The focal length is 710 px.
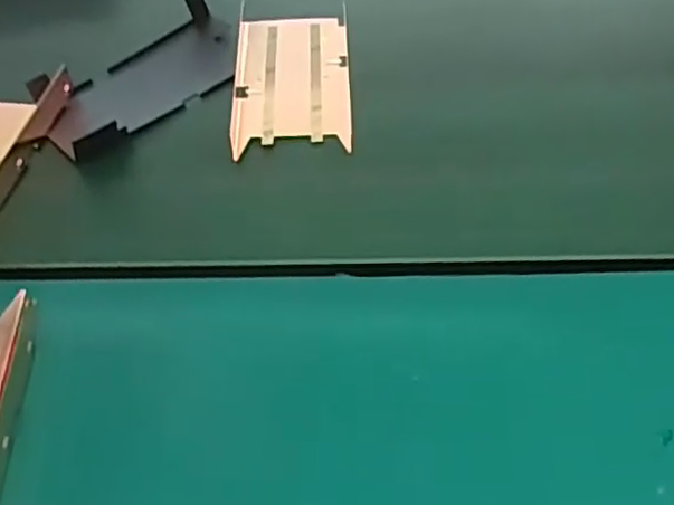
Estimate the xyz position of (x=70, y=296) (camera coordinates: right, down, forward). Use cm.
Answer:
(-17.9, 3.0, 47.7)

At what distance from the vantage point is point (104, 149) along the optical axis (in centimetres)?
51.3

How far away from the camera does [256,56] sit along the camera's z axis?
565mm

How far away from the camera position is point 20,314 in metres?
0.394

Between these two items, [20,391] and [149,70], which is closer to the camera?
[20,391]

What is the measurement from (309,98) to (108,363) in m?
0.238

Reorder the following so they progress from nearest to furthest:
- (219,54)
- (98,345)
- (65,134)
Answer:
(98,345) → (65,134) → (219,54)

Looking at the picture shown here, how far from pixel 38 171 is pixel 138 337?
0.454ft

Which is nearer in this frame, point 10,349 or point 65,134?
point 10,349

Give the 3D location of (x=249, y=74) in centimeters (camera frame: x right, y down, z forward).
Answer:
(-6.8, -13.8, 55.5)

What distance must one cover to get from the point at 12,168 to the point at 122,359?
0.495ft

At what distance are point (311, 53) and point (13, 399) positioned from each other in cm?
33.8

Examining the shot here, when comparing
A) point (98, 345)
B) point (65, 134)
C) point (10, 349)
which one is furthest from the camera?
point (65, 134)

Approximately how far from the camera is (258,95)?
541 millimetres

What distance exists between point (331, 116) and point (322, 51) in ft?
0.248

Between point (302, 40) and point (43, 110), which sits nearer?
point (43, 110)

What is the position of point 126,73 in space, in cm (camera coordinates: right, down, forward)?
(-16.9, -14.4, 57.3)

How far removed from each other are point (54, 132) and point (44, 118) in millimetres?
13

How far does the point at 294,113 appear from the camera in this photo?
0.524 meters

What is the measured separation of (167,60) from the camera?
58.5 cm

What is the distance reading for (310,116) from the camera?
523mm

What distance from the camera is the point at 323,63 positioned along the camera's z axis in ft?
1.828

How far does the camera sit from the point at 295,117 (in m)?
0.522
